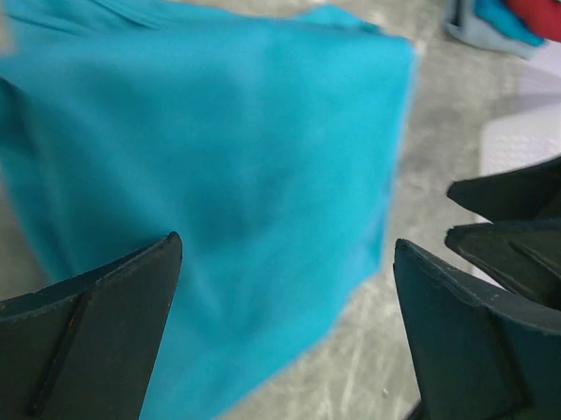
**Question:** Would the gripper have to move left or right to meet the fabric at column 544, row 14? Tell me briefly.
**Answer:** Looks like right.

**Question:** Forward distance along the tool axis, fingertips to the fabric at column 544, row 14? Tell me briefly.
**Answer:** Something like 12.8 inches.

**Question:** Along the gripper's pointing direction, would the teal cloth at column 244, row 135 lie beyond a 4.3 inches advance?
**Answer:** No

**Question:** Left of the end effector or right of it, where's the teal cloth at column 244, row 135? Answer in a sentence.
**Answer:** I'd say left.

